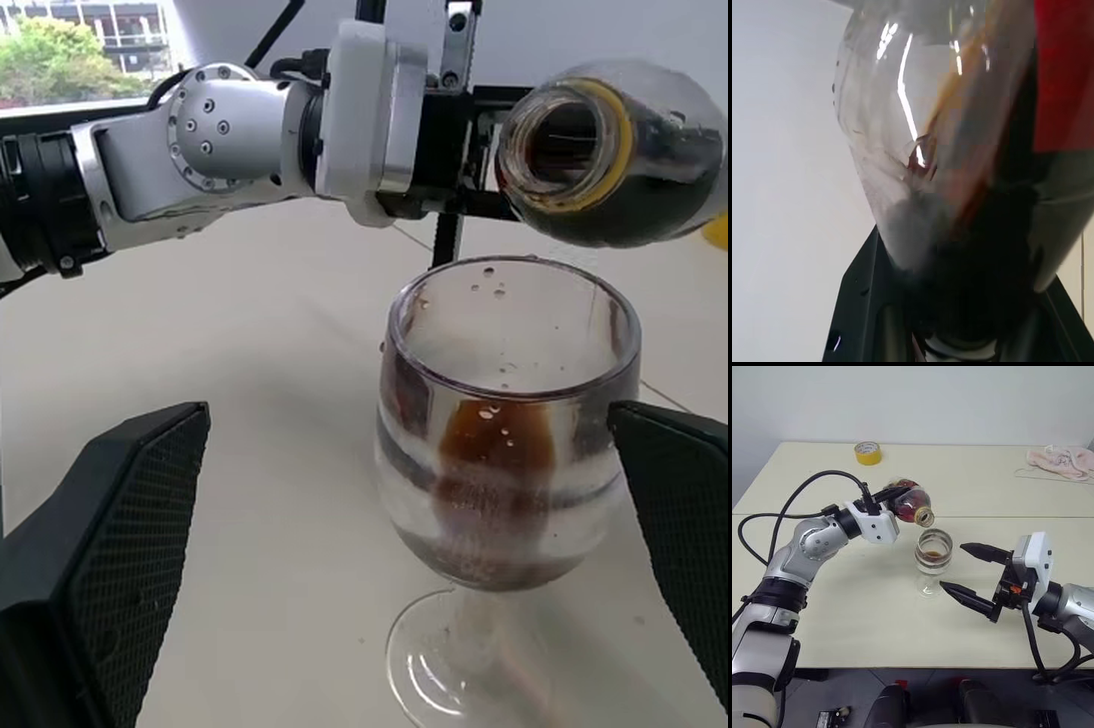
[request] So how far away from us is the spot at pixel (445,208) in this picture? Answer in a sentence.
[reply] It's about 239mm away.
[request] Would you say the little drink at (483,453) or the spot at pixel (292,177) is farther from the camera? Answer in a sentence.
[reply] The spot at pixel (292,177) is more distant.
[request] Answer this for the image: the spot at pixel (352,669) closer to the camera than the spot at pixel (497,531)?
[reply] no
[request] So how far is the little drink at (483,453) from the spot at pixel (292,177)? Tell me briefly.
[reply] ~157mm
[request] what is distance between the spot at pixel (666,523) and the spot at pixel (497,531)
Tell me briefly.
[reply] Close to 73mm.
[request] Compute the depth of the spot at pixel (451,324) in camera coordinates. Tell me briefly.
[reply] Close to 166mm.
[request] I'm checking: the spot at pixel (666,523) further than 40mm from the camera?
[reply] yes
